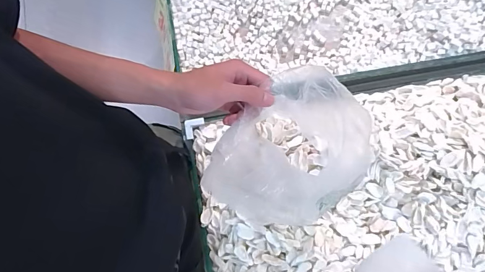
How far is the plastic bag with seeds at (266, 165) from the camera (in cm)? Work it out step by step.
Edge pixels: (349, 91), (241, 215)
True size: about 30.9 cm
Apparent size = sqrt((349 - 241)^2 + (215 - 91)^2) = 164 px
Focal length: about 350 px
Depth = focal length * true size / apparent size = 350 * 30.9 / 164 = 65.9 cm
